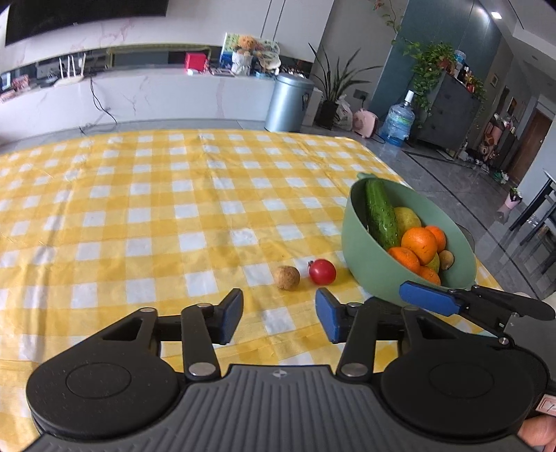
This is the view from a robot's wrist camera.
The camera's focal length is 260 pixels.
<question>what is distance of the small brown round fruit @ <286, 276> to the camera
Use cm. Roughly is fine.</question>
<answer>26cm</answer>
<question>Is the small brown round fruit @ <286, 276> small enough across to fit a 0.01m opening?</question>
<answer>no</answer>
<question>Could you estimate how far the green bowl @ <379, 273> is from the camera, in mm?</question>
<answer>249mm</answer>
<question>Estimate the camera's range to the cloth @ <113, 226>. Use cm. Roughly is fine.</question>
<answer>27cm</answer>
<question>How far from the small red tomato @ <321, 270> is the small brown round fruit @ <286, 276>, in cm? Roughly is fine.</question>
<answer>4cm</answer>
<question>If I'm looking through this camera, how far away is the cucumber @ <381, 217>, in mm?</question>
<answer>302mm</answer>
